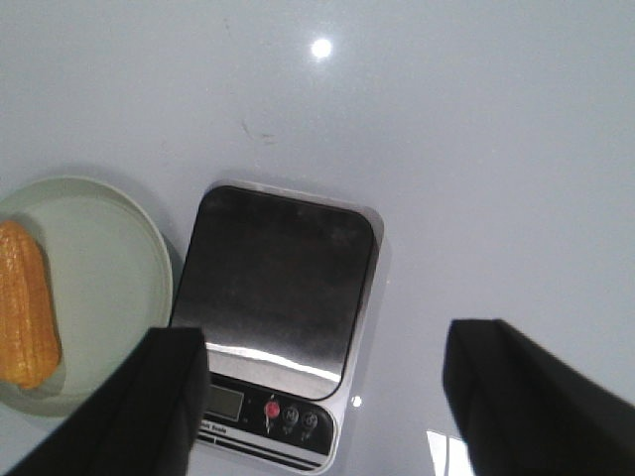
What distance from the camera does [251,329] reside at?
36.0cm

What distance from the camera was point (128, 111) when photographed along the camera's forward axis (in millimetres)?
437

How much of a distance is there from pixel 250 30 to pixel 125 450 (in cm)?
41.5

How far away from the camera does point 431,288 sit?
382 mm

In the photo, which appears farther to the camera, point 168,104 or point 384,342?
point 168,104

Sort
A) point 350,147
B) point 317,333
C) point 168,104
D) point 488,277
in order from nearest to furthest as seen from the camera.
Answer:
point 317,333, point 488,277, point 350,147, point 168,104

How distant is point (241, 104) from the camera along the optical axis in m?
0.42

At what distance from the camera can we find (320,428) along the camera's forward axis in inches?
14.11

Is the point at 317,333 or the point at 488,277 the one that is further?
the point at 488,277

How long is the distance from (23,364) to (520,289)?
0.39 metres

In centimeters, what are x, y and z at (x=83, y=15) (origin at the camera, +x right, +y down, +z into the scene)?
(-21.4, -19.6, 45.8)

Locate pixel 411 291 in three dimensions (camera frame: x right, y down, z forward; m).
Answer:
(0.076, 0.051, 0.384)

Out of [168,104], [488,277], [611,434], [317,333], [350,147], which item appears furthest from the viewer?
[168,104]

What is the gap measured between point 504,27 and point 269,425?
364 mm

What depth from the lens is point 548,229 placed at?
37.6 centimetres

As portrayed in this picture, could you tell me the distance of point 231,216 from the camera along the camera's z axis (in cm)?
37.1

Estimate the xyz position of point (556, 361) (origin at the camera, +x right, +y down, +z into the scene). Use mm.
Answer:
(44, 24, 89)

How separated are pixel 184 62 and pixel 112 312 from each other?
22.5 cm

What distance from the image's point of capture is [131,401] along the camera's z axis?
0.08 meters

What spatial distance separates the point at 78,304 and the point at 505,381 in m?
0.40

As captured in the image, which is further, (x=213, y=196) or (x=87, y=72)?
(x=87, y=72)

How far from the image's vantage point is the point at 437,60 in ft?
1.33

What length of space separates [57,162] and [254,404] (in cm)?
27.5
